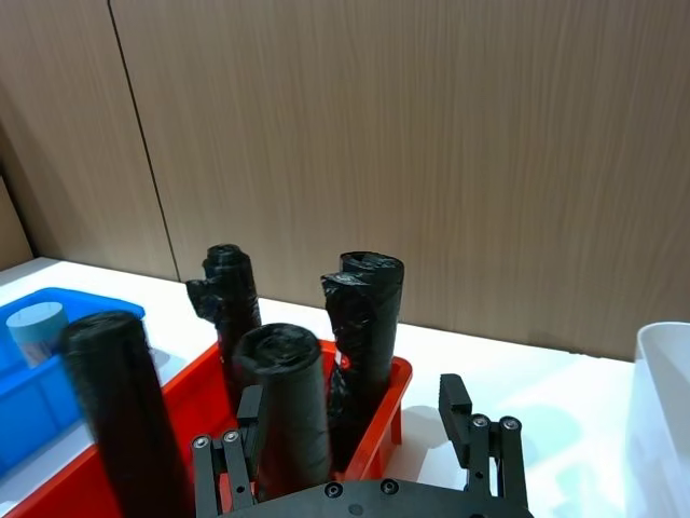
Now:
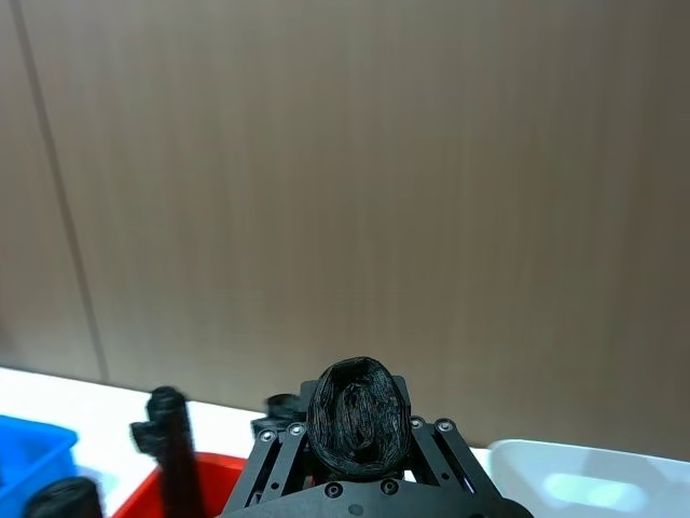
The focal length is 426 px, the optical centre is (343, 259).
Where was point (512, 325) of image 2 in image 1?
[663, 191]
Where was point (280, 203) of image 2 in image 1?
[359, 49]
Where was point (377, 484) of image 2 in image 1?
on the gripper
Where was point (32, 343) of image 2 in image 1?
[111, 239]
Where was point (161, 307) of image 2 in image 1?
[228, 192]
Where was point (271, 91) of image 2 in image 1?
out of view
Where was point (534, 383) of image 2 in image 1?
[686, 272]
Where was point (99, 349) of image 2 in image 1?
[170, 243]
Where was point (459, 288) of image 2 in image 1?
[589, 143]
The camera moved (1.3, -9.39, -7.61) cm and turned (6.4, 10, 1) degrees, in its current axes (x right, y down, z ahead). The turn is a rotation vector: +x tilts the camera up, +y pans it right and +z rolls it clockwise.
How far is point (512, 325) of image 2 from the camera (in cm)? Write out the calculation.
In image 1: (663, 191)
Lens distortion: small
Corrected for the turn = (663, 191) rotated by (-6.4, -10, -1) degrees = (556, 239)
Disparity in y = 239 - 325 = -86 px
Pixels from centre = 239 - 259 = -20 px
Depth = (focal length * move down - pixels from centre * move ahead) / disparity = (426 * (-9.39) - (-20) * (-7.61)) / (-86) = (-4000.14 - 152.2) / (-86) = -4152.34 / (-86) = 48.3 cm
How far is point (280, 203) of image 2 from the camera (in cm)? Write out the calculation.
In image 1: (359, 49)
Lens distortion: small
Corrected for the turn = (359, 49) rotated by (-6.4, -10, -1) degrees = (282, 104)
Disparity in y = 104 - 203 = -99 px
Pixels from centre = 104 - 259 = -155 px
Depth = (focal length * move down - pixels from centre * move ahead) / disparity = (426 * (-9.39) - (-155) * (-7.61)) / (-99) = (-4000.14 - 1179.55) / (-99) = -5179.69 / (-99) = 52.3 cm
